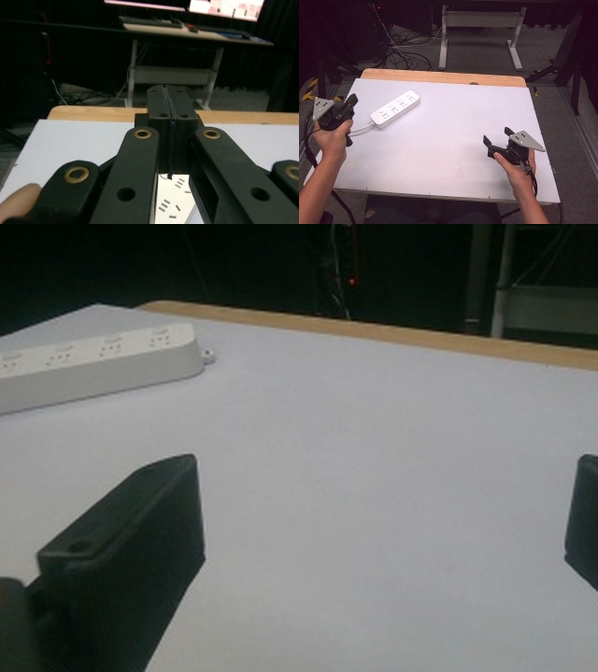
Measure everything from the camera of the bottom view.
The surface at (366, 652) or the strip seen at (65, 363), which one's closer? It looks like the surface at (366, 652) is nearer.
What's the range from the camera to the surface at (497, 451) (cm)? 27.6 cm, roughly.
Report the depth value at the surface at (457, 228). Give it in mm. About 1668 mm.
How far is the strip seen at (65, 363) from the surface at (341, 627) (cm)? Straight line: 32.9 cm.
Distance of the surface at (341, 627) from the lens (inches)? 7.3 in from the camera.
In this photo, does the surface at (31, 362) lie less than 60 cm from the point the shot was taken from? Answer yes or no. yes
